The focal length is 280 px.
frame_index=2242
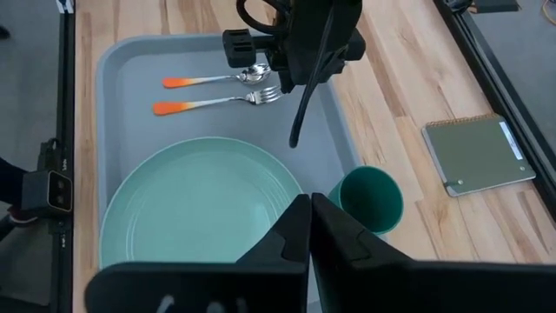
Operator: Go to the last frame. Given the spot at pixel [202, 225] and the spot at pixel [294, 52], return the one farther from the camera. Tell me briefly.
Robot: The spot at pixel [202, 225].
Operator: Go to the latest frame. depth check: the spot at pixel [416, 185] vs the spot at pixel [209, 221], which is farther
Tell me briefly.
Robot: The farther one is the spot at pixel [416, 185].
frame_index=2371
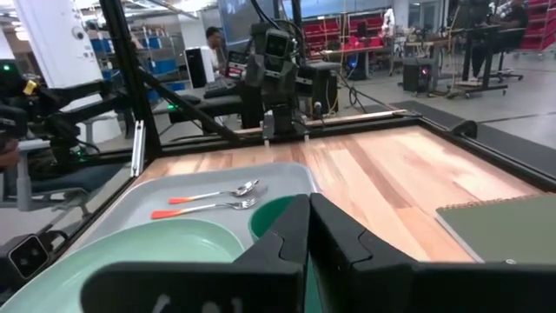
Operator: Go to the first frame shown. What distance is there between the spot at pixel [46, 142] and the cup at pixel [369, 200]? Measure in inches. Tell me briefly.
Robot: About 16.9 inches.
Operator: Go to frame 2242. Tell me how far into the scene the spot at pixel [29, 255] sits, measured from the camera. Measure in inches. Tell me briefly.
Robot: Close to 40.3 inches.
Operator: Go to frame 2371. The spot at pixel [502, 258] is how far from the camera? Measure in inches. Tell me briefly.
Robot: Depth: 11.9 inches.
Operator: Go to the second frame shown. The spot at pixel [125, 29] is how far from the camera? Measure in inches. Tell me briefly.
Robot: The depth is 25.9 inches.
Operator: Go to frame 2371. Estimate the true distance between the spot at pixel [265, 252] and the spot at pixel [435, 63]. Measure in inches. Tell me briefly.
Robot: Approximately 207.8 inches.
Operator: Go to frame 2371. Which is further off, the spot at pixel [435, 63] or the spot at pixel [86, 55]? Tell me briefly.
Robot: That's the spot at pixel [435, 63].
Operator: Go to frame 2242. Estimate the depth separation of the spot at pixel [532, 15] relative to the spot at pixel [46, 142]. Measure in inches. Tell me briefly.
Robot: Approximately 71.0 inches.
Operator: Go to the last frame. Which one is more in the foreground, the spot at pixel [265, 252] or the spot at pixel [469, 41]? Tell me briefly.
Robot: The spot at pixel [265, 252] is closer to the camera.
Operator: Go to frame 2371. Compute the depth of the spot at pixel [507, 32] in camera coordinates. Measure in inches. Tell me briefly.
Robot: Depth: 163.6 inches.
